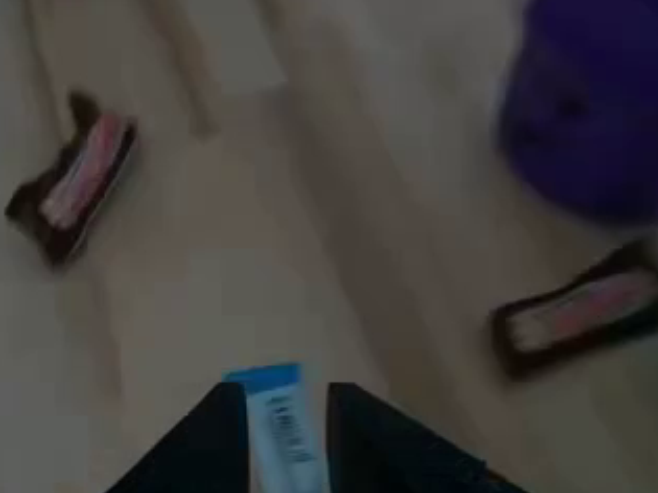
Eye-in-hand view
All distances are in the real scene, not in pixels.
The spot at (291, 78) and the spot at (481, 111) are 0.110 metres apart.
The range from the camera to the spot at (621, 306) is 0.327 metres.
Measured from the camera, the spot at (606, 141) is 0.328 metres away.
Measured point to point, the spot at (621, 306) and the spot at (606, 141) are 0.074 metres apart.
